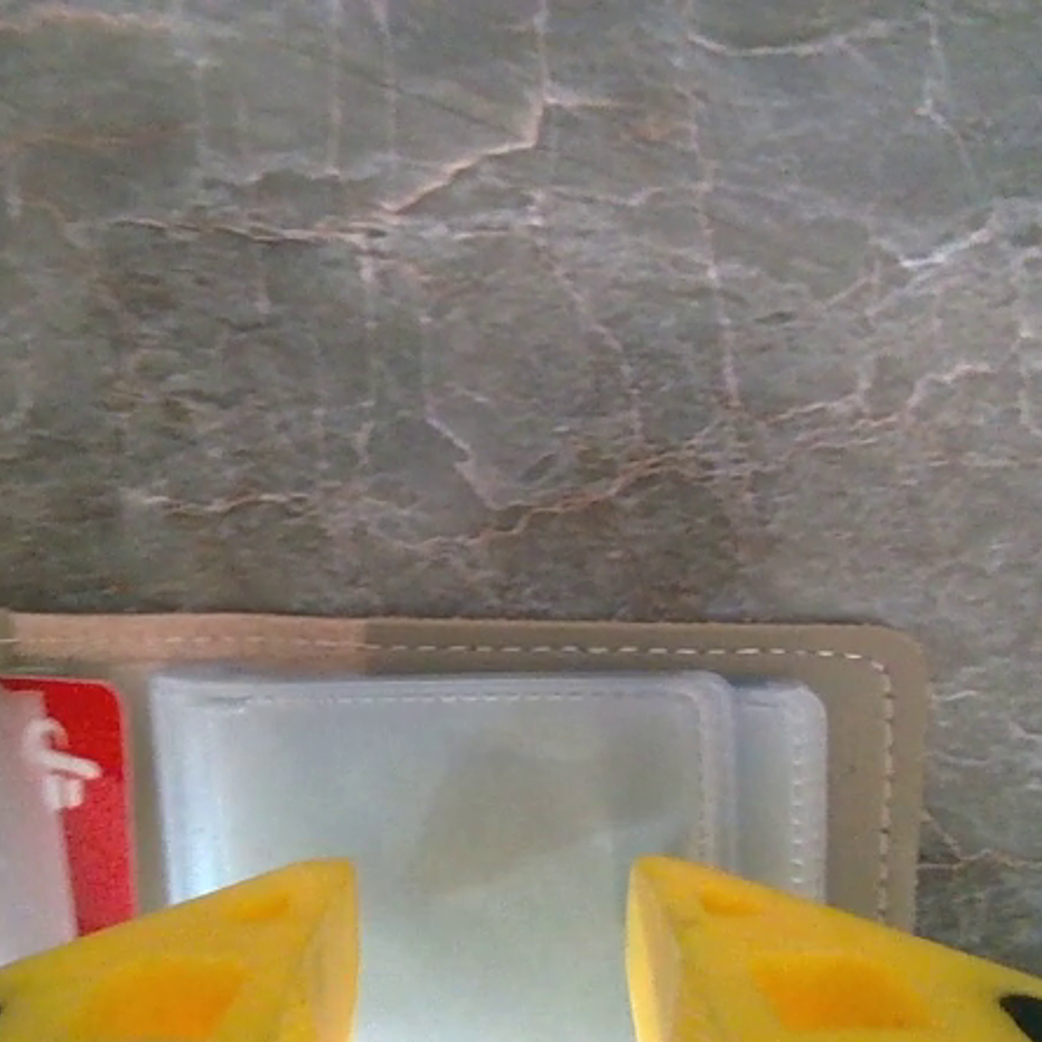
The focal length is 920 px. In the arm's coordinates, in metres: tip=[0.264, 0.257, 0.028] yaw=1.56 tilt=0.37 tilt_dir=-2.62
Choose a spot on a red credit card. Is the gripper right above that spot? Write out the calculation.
Red credit card: pixel (76, 743)
Spot straight below the gripper: (503, 872)
Gap right in the picture: about -0.050 m
Gap up in the picture: about 0.011 m
Picture right, in the arm's axes = (cos(yaw), sin(yaw)) = (cos(1.56), sin(1.56)) = (0.011, 1.000)
Picture up, in the arm's axes = (-sin(yaw), cos(yaw)) = (-1.000, 0.011)
Move = gap right * picture right + gap up * picture up = -0.050 * (0.011, 1.000) + 0.011 * (-1.000, 0.011) = (-0.012, -0.050) m
New position = tip + move = (0.264, 0.257) + (-0.012, -0.050) = (0.252, 0.207) m
Length of the move = sqrt((-0.012)^2 + (-0.050)^2) = 0.051 m
Lined up (within 0.02 m)? 0.051 >= 0.02, so no
